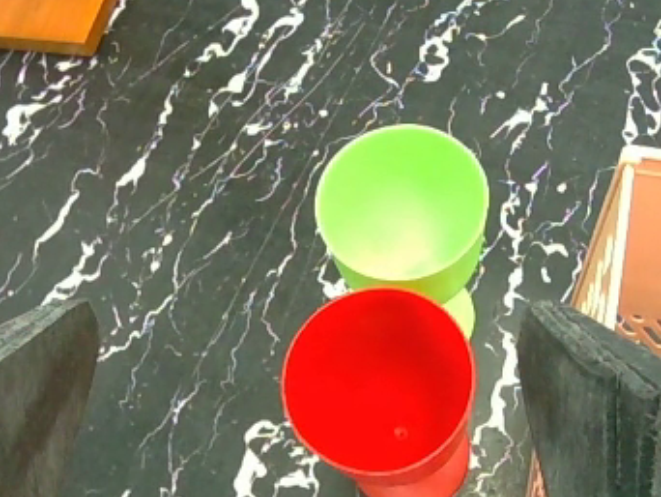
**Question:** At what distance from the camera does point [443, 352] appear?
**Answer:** 359 mm

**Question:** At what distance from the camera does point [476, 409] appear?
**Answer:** 476 mm

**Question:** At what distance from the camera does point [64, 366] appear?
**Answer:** 139 mm

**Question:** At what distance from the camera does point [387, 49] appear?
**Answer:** 604 mm

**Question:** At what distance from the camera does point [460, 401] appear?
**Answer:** 345 mm

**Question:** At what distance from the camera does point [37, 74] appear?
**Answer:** 651 mm

